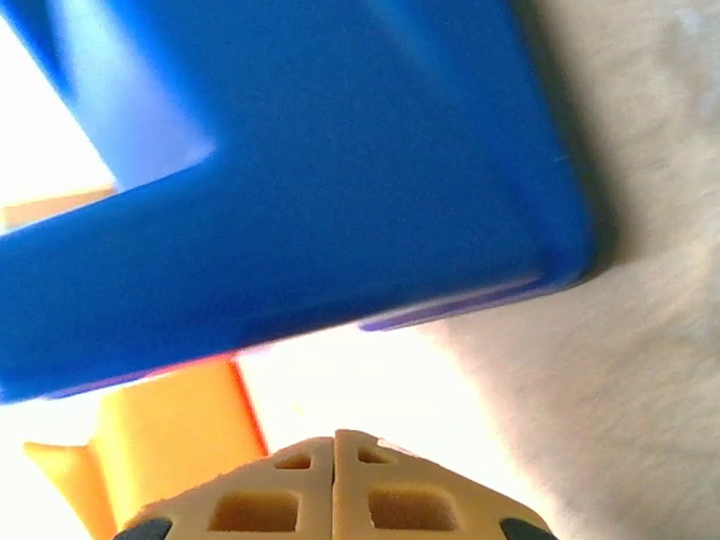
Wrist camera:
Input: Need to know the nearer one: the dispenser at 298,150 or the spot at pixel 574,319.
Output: dispenser at 298,150
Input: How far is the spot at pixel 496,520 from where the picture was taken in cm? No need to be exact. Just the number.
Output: 6
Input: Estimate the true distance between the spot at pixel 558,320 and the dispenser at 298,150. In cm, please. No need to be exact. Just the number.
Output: 5
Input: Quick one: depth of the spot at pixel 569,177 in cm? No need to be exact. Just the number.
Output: 6
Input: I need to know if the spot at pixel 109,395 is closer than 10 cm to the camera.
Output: no
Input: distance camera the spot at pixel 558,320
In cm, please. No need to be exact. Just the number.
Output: 8
